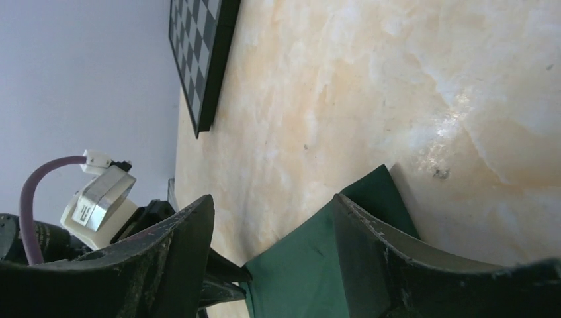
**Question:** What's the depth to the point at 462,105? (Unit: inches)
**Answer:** 4.4 inches.

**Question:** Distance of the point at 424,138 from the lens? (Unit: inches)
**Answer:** 5.0 inches.

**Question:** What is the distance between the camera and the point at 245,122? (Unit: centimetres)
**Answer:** 30.2 centimetres.

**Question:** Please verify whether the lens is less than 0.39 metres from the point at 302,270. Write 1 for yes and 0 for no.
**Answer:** 1

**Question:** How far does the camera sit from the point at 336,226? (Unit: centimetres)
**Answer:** 14.2 centimetres.

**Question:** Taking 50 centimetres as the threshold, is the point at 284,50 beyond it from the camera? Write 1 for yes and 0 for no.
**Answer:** 0

